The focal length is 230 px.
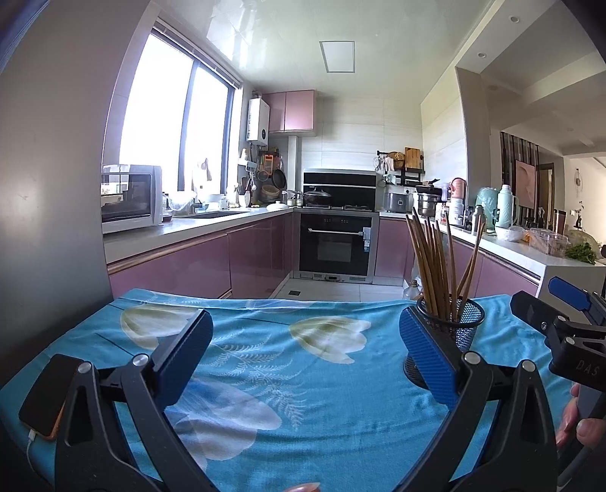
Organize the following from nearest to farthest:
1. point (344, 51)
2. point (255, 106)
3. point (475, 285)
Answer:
1. point (475, 285)
2. point (344, 51)
3. point (255, 106)

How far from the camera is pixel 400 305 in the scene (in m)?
0.42

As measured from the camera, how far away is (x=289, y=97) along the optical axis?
2.47m

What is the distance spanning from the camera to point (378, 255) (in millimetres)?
2373

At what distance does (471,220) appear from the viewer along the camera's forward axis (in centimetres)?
115.3

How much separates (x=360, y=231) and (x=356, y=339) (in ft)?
6.89

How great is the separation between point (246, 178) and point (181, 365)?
2.33 metres

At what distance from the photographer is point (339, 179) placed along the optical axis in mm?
2710

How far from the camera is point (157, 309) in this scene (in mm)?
362

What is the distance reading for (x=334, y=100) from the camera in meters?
2.61

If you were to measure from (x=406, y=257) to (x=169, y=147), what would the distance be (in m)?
2.42

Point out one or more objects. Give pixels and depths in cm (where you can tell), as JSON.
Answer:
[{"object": "holder", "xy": [460, 329], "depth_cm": 18.9}, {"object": "chopsticks", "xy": [431, 265], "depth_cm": 27.7}, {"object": "phone", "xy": [49, 393]}]

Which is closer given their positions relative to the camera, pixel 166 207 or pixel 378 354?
pixel 378 354

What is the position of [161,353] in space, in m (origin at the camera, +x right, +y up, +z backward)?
(-0.056, -0.043, -0.071)

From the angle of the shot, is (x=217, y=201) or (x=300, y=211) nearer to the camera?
(x=217, y=201)

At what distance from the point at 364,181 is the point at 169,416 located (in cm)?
280.5

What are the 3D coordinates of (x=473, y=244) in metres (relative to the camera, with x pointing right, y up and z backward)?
(0.827, -0.001, -0.932)

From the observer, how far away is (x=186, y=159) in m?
1.67
